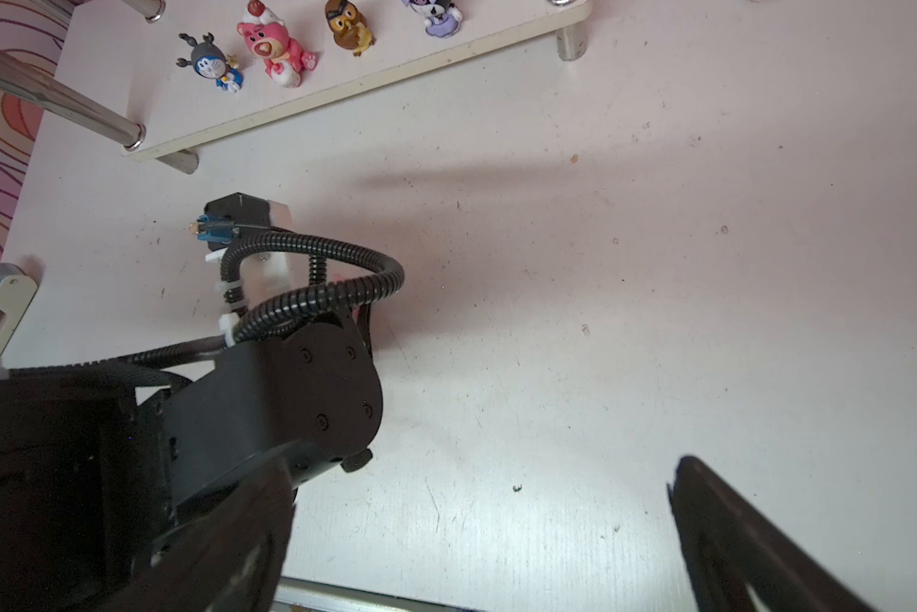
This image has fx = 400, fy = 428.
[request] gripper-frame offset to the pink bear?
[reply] Estimate: 189 mm to the left, 91 mm up and 322 mm forward.
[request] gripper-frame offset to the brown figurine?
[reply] Estimate: 116 mm to the left, 98 mm up and 320 mm forward.
